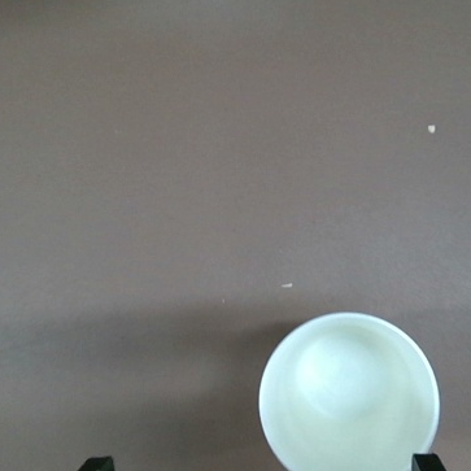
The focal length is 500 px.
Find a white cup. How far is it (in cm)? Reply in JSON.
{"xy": [349, 400], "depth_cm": 28.8}
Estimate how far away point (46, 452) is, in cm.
30.0
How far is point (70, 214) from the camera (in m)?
0.308
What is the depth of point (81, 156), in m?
0.309
